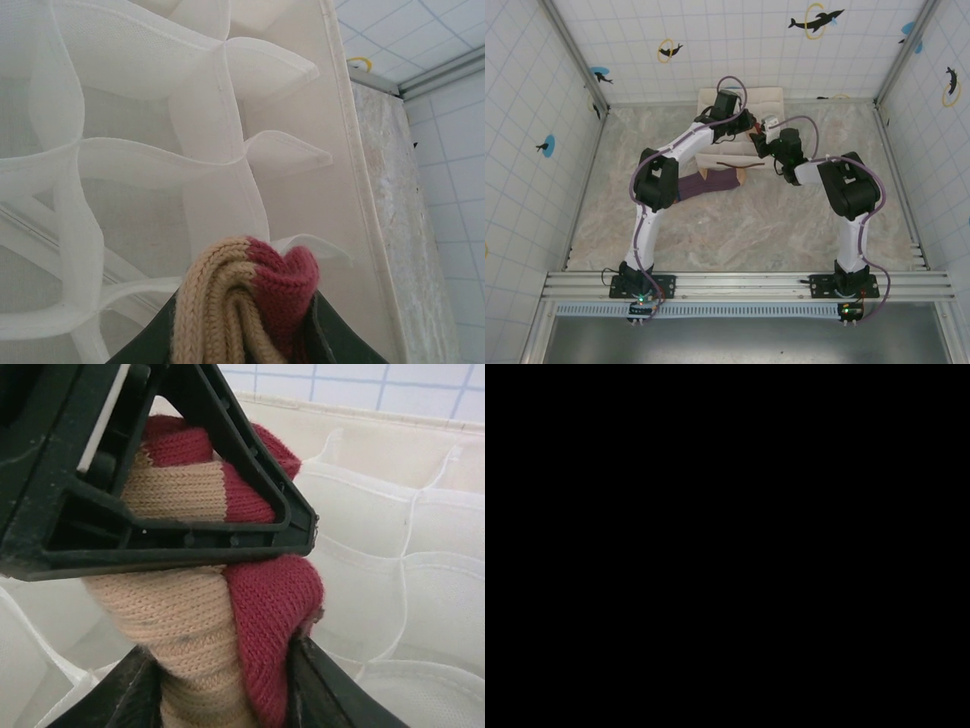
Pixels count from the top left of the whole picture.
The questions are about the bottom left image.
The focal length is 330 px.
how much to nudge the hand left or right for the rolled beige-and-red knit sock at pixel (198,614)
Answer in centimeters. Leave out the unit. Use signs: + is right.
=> -0.6
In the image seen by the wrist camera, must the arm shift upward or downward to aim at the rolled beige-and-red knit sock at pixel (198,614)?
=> up
